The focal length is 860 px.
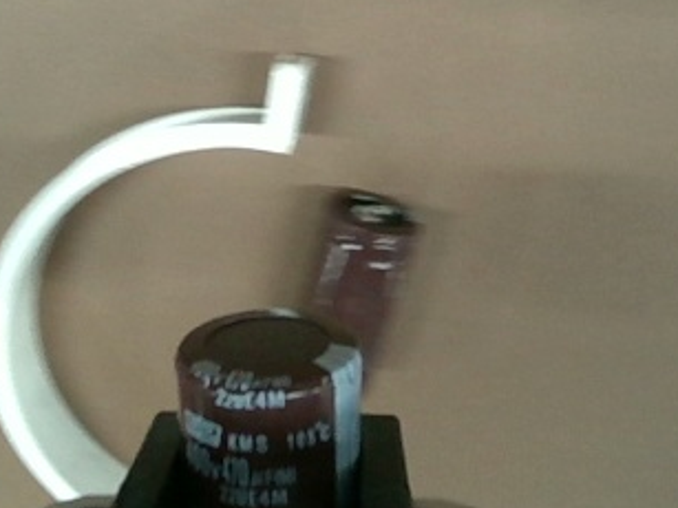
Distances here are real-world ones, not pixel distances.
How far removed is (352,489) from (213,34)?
15.8cm

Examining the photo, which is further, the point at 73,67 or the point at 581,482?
the point at 581,482

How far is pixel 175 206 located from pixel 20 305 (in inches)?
2.33

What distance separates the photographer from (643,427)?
1.004ft

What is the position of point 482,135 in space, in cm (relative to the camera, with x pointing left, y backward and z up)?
(-4.4, -26.3, 3.7)

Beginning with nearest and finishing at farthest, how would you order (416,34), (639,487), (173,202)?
(416,34), (173,202), (639,487)

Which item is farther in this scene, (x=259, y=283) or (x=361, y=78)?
(x=259, y=283)

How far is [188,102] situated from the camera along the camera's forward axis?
0.262 meters

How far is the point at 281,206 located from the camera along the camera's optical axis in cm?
27.6

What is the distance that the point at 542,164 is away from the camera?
0.266m

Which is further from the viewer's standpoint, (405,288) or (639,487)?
(639,487)

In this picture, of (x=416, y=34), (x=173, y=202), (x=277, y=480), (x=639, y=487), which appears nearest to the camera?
(x=277, y=480)

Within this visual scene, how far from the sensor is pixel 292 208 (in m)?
0.276

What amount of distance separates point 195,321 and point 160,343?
0.62 inches

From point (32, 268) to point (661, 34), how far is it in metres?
0.206

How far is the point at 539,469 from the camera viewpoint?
12.41 inches

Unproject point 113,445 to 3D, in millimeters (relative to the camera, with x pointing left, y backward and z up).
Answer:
(82, -318, -69)

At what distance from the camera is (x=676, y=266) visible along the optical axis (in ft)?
0.916

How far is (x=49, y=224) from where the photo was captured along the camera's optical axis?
25.5cm

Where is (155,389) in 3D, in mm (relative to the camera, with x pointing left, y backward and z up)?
(65, -308, -47)

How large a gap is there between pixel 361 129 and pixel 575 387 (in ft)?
0.387

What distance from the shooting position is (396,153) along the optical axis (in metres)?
0.267

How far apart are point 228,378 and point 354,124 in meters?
0.148
